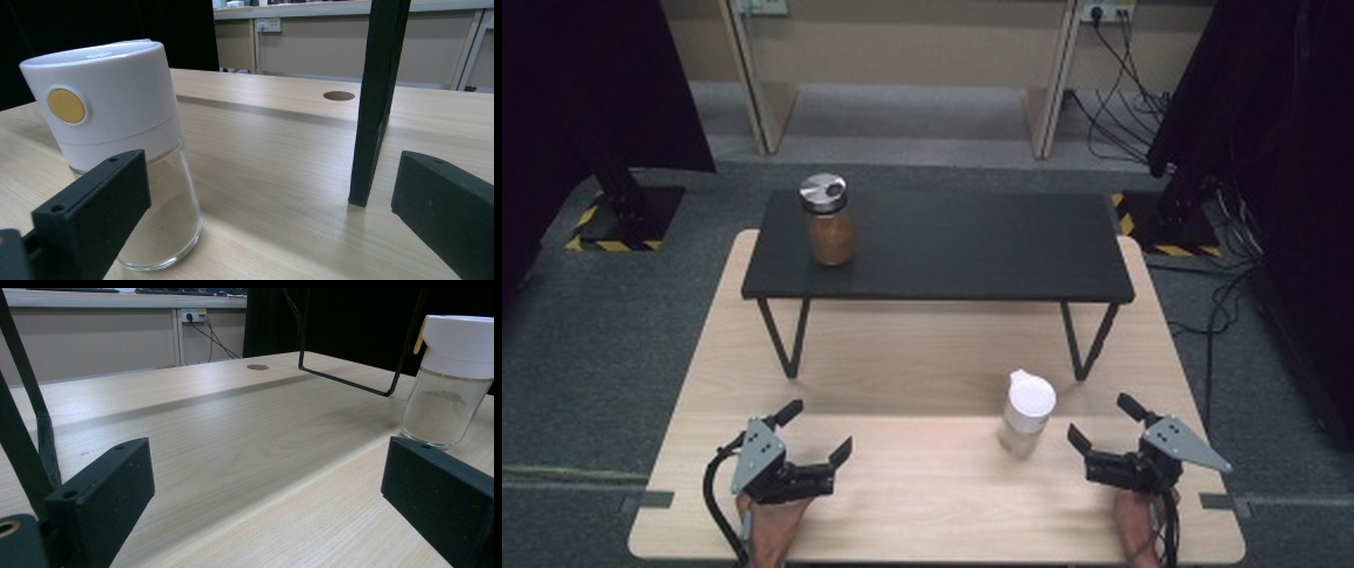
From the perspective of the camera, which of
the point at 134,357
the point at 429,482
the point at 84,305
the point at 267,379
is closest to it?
the point at 429,482

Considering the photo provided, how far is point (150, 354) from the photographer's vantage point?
1582 mm

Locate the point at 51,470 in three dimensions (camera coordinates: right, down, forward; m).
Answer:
(-0.186, 0.040, 0.239)

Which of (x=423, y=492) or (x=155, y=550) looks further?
(x=155, y=550)

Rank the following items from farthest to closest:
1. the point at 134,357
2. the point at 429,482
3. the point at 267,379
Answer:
the point at 134,357, the point at 267,379, the point at 429,482

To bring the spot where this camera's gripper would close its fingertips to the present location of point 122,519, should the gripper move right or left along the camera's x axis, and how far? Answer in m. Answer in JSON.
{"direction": "left", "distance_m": 0.046}

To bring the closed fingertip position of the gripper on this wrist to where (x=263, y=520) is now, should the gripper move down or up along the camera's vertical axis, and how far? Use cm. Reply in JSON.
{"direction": "down", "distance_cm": 6.7}

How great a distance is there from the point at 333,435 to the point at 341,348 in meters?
1.08

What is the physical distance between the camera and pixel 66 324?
1295mm

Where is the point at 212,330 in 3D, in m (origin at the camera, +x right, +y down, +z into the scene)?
(-0.239, -0.678, 1.755)

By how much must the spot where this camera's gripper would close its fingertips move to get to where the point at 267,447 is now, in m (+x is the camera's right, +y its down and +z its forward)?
(0.015, 0.015, 0.190)

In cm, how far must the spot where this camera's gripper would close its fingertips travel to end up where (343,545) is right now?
12.3

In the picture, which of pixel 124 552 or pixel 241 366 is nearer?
pixel 124 552

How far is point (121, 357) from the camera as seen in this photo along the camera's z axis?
1.50m

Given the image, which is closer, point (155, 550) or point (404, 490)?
point (404, 490)

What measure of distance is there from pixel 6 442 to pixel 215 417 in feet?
0.77

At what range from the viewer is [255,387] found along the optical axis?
1.633ft

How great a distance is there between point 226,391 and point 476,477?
0.42m

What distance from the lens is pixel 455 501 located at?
7.2 centimetres

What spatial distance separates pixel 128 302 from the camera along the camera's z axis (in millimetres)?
1387

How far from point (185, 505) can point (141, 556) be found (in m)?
0.05

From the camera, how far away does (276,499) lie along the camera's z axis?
0.739 ft

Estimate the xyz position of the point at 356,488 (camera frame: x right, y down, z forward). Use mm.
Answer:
(105, 58, 244)

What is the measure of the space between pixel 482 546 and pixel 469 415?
0.980 feet

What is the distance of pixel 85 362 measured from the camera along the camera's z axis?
4.596 feet

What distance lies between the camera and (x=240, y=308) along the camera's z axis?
5.934 ft
